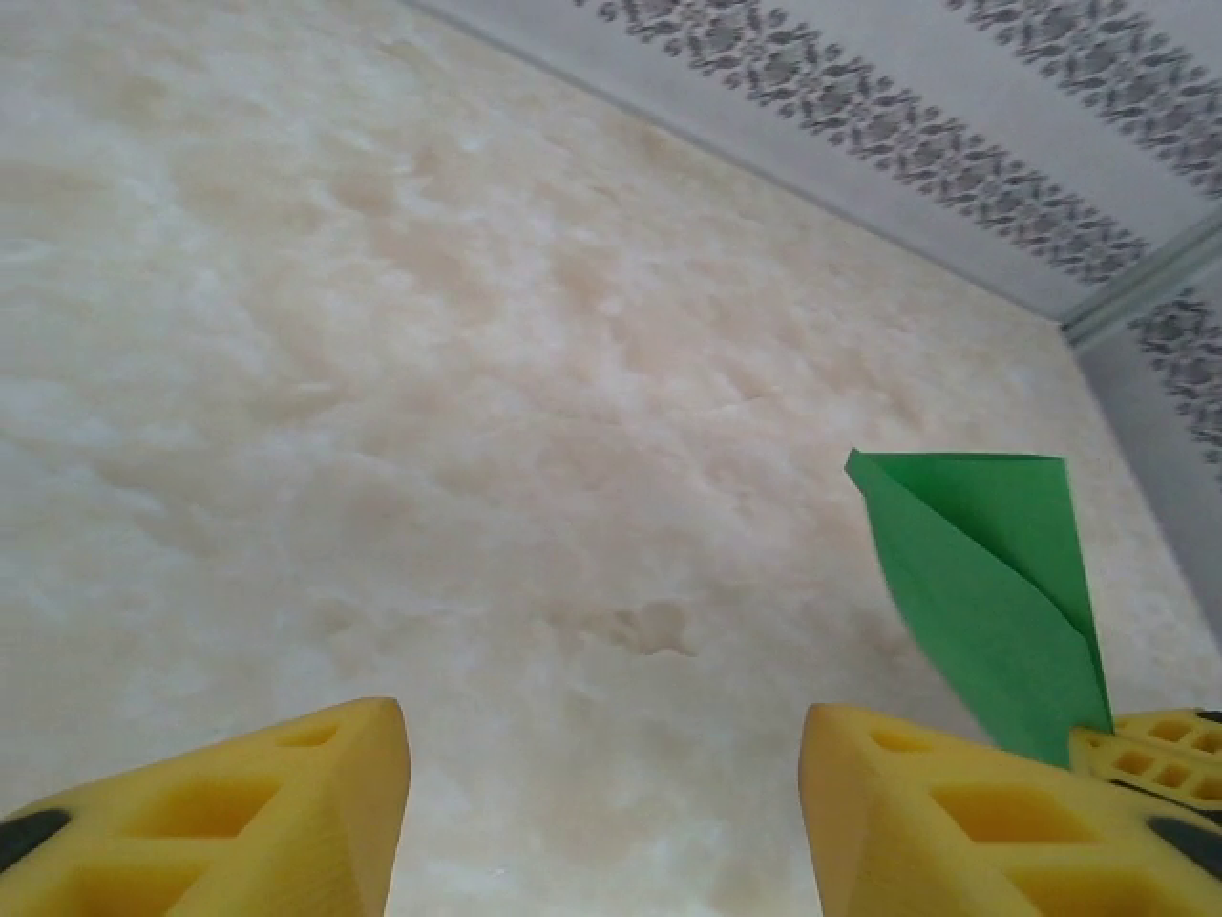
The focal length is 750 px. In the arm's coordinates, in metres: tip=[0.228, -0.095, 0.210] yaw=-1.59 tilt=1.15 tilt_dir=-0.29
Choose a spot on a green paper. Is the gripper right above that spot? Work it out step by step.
Green paper: pixel (978, 545)
Where the gripper would land: (279, 891)
Offset right in the picture ~ 0.177 m
Offset up in the picture ~ 0.101 m
Picture right, in the arm's axes = (cos(yaw), sin(yaw)) = (cos(-1.59), sin(-1.59)) = (-0.019, -1.000)
Picture up, in the arm's axes = (-sin(yaw), cos(yaw)) = (1.000, -0.019)
Move = offset right * picture right + offset up * picture up = 0.177 * (-0.019, -1.000) + 0.101 * (1.000, -0.019) = (0.098, -0.179) m
New position = tip + move = (0.228, -0.095) + (0.098, -0.179) = (0.326, -0.274) m
Length of the move = sqrt(0.098**2 + (-0.179)**2) = 0.204 m
Lined up (within 0.02 m)? 0.204 >= 0.02, so no
